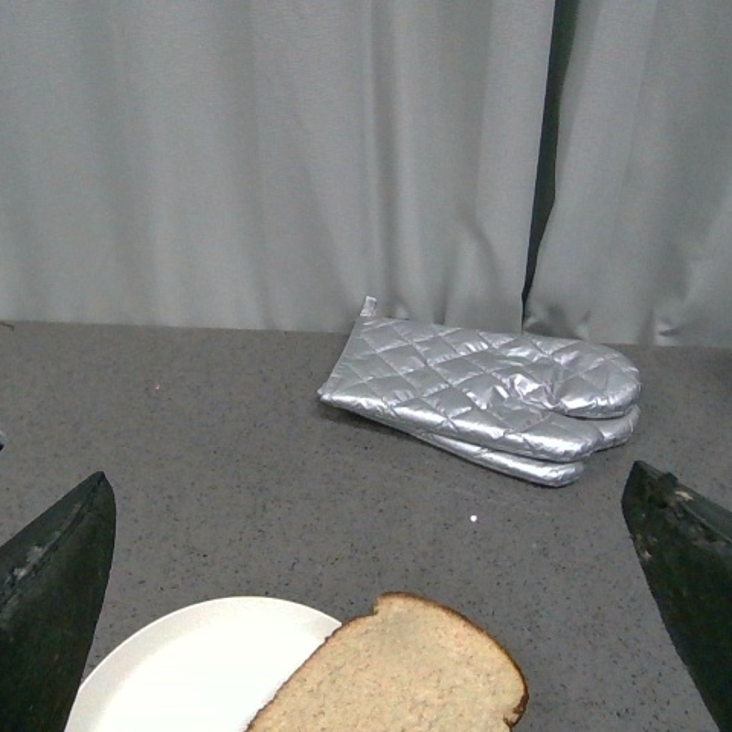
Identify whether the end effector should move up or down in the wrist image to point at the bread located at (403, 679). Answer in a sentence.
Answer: In the camera picture, the jaws need to travel toward the bread located at (403, 679) by going down.
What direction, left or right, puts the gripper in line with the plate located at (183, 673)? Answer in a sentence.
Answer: With the gripper as reference, the plate located at (183, 673) sits to the left.
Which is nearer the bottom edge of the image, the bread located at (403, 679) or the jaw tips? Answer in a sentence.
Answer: The bread located at (403, 679) is nearer the bottom of the image than the jaw tips.
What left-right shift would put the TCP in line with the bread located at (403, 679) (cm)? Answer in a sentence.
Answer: The lateral move that lines the hand up with the bread located at (403, 679) is 4.0 cm right.
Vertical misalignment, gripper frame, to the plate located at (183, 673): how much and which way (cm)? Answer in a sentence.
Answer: From the hand camera's perspective, the plate located at (183, 673) is offset from the gripper centerline by 24.7 cm down.
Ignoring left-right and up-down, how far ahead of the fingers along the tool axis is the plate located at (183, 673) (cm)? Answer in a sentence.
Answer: Along the gripper's pointing direction, the plate located at (183, 673) lies ahead of the fingertips by 13.1 cm.
